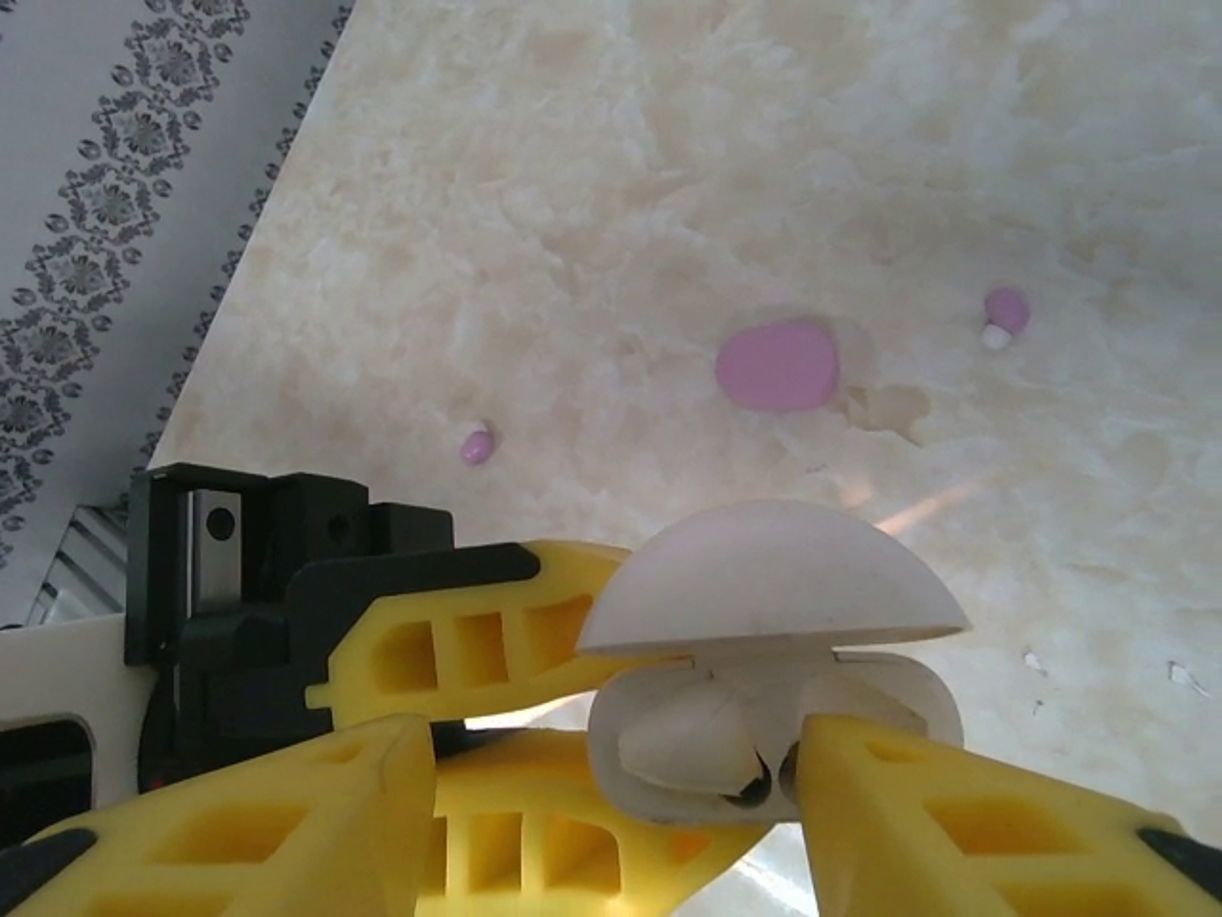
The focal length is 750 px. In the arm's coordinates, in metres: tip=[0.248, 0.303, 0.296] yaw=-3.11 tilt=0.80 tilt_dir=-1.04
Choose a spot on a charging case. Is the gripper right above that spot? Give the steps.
Charging case: pixel (778, 365)
Going straight down, the gripper lands at: (626, 747)
Offset right in the image ≈ -0.036 m (measured parallel to the ground, though from here the point appears right of the landing spot)
Offset up in the image ≈ 0.145 m
Image right, in the arm's axes = (cos(yaw), sin(yaw)) = (cos(-3.11), sin(-3.11)) = (-1.000, -0.032)
Image up, in the arm's axes = (-sin(yaw), cos(yaw)) = (0.032, -1.000)
Move = offset right · image right + offset up · image up = -0.036 · (-1.000, -0.032) + 0.145 · (0.032, -1.000) = (0.041, -0.144) m
New position = tip + move = (0.248, 0.303) + (0.041, -0.144) = (0.289, 0.159) m
Length of the move = √(0.041² + (-0.144)²) = 0.150 m
Lined up (within 0.02 m)? 0.150 ≥ 0.02, so no
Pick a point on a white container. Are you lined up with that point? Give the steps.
White container: pixel (774, 575)
Going straight down, the gripper lands at: (626, 747)
Offset right in the image ≈ 0.022 m
Offset up in the image ≈ 0.020 m
Image right, in the arm's axes = (cos(yaw), sin(yaw)) = (cos(-3.11), sin(-3.11)) = (-1.000, -0.032)
Image up, in the arm's axes = (-sin(yaw), cos(yaw)) = (0.032, -1.000)
Move = offset right · image right + offset up · image up = 0.022 · (-1.000, -0.032) + 0.020 · (0.032, -1.000) = (-0.021, -0.021) m
New position = tip + move = (0.248, 0.303) + (-0.021, -0.021) = (0.227, 0.282) m
Length of the move = √((-0.021)² + (-0.021)²) = 0.030 m
Lined up (within 0.02 m)? 0.030 ≥ 0.02, so no
